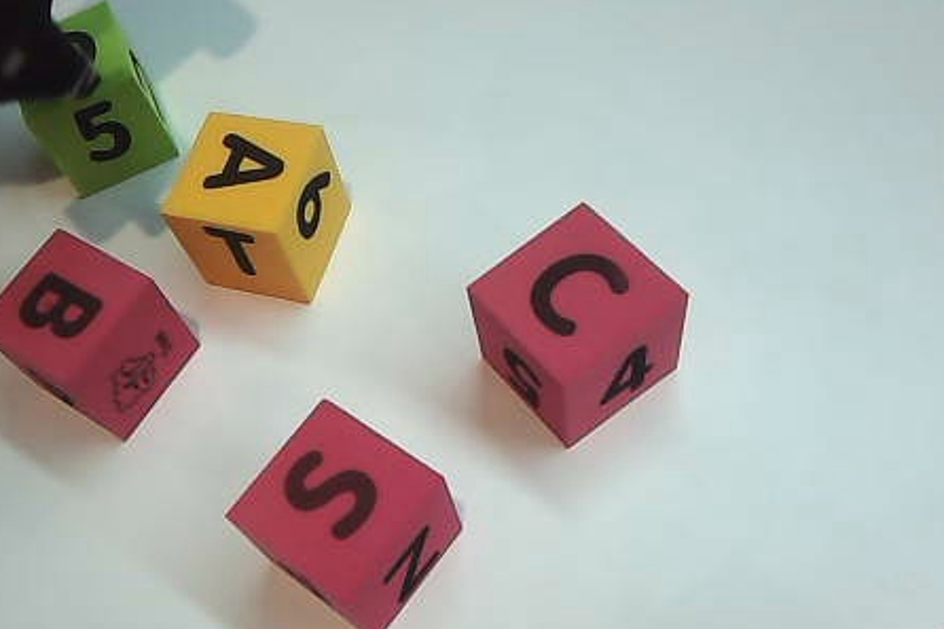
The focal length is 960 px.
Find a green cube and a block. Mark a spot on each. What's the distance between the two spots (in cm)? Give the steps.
Green cube: at (106, 134), depth ≈ 42.2 cm
Block: at (576, 312), depth ≈ 31.0 cm
Gap in the image plane ≈ 20.2 cm
Depth gap = 42.2 − 31.0 = 11.2 cm
Total distance = √(gap in the image plane² + depth gap²) = √(20.2² + 11.2²) = 23.1 cm
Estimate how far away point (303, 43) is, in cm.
45.9
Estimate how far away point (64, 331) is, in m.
0.352
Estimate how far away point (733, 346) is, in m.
0.348
